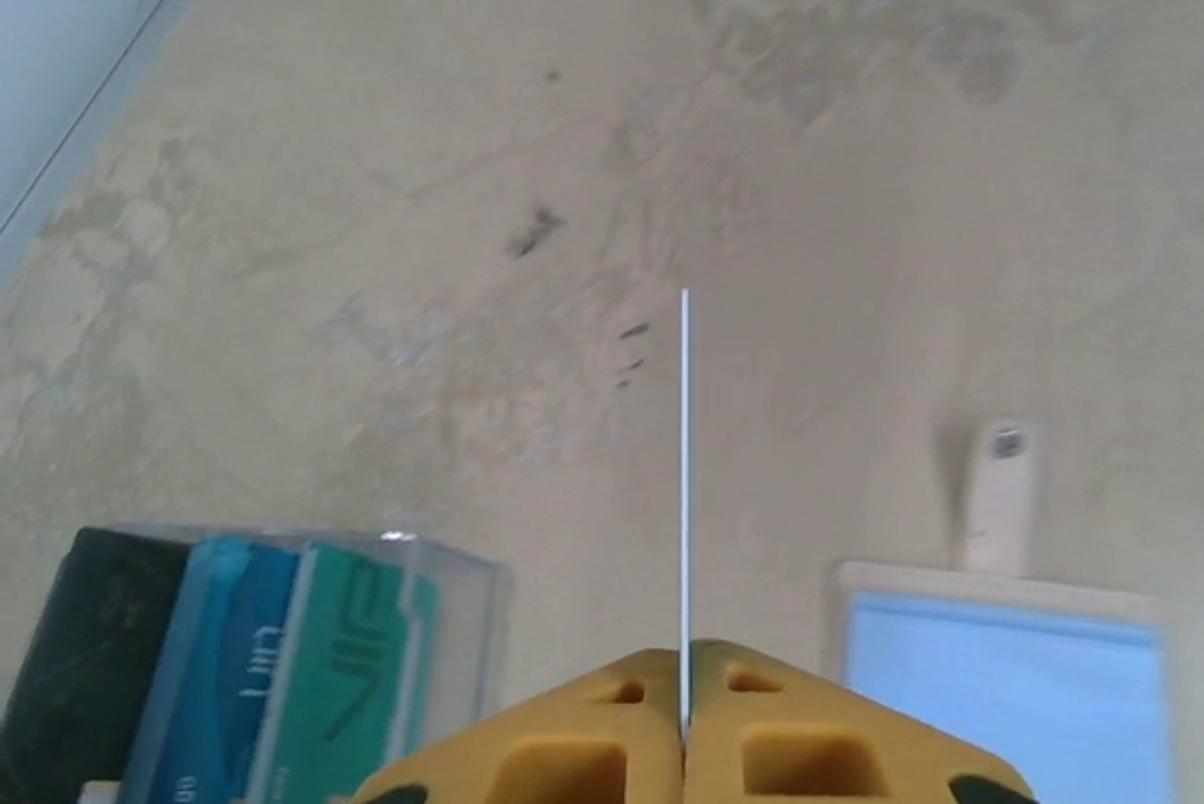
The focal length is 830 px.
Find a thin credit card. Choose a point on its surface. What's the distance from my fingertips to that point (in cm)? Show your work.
Where the fingertips would meet: at (680, 679), depth ~ 9.4 cm
Thin credit card: at (186, 775), depth ~ 23.3 cm
Ahead = object depth - fingertip depth = 23.3 - 9.4 = 13.9 cm
Right of the fingertips ~ -13.9 cm
Down from the fingertips ~ 7.9 cm
Total distance = sqrt(ahead**2 + right**2 + down**2) = sqrt(13.9**2 + (-13.9)**2 + 7.9**2) = 21.2 cm
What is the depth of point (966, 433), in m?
0.309
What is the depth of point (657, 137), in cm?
39.8
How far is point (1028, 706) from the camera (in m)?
0.259
